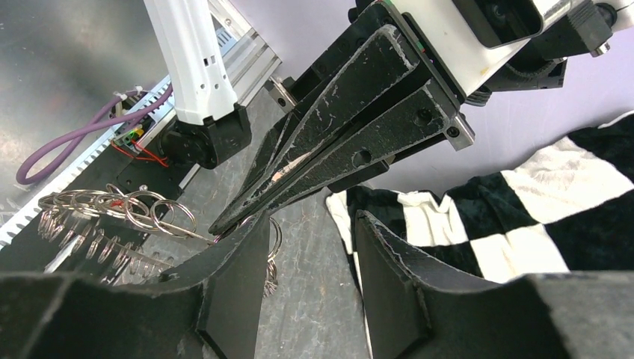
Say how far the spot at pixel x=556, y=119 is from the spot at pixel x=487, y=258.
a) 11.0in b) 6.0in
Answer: a) 11.0in
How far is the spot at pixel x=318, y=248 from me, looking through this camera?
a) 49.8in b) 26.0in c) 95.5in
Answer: b) 26.0in
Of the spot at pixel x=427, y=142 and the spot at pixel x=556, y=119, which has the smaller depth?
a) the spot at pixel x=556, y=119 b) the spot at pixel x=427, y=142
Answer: b) the spot at pixel x=427, y=142
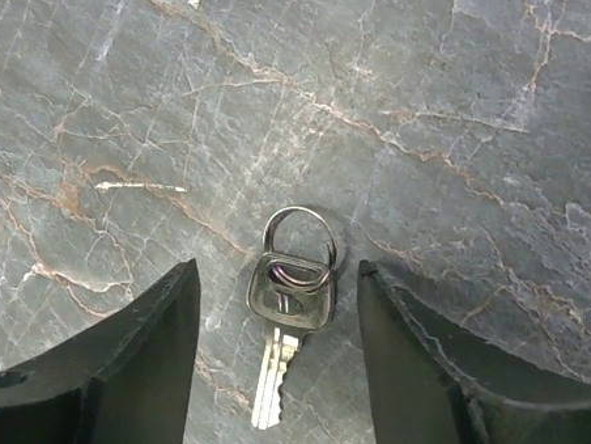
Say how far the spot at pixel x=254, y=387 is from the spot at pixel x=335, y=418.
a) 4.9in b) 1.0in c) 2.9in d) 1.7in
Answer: b) 1.0in
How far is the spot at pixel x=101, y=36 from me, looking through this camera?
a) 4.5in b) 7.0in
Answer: b) 7.0in
